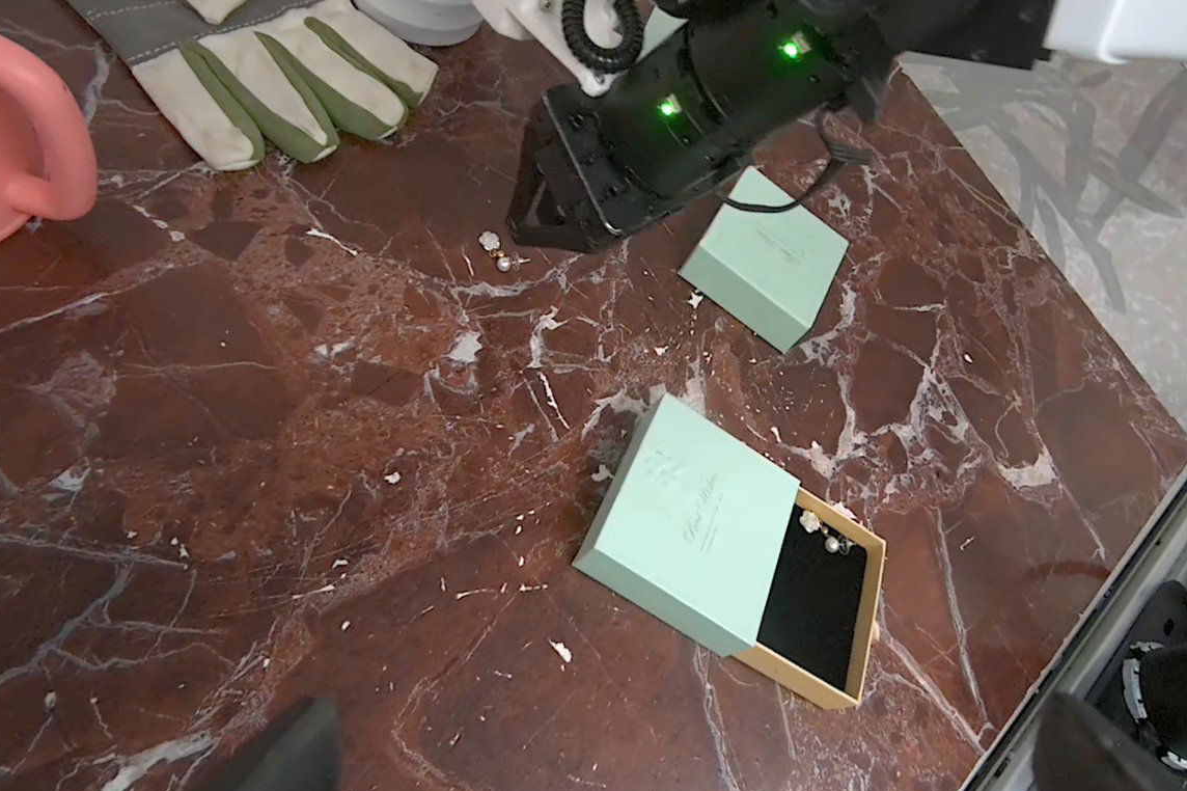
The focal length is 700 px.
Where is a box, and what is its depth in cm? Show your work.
Pixel: (700, 541)
Opposite edges: (615, 476), (873, 633)
Size in pixels = sqrt((873 - 615)^2 + (633 - 476)^2) = 302 px
Physical size ≈ 16.7 cm
Distance from the camera = focal length * physical size / size in pixels = 700 * 16.7 / 302 = 38.7 cm
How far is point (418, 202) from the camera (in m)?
0.42
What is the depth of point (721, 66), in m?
0.27
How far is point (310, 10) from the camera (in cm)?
44.0
